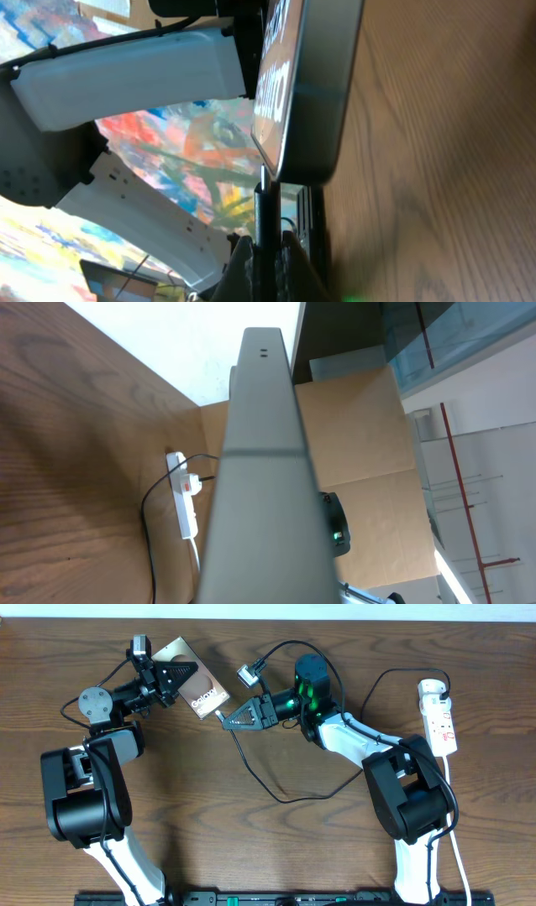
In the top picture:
Prompt: Point (210, 11) vs the charger at (260, 210), which is nearer the lens?
Response: charger at (260, 210)

Prompt: Tell me how far into the scene point (383, 162) sits, measured from the camera. I need it in millimetres. Just the number.
Response: 410

Prompt: What's the depth to point (179, 45) in millimetres? Just the number.
Response: 248

Prompt: For point (54, 159) and point (63, 246), whose distance to the camera is larger?
Response: point (63, 246)

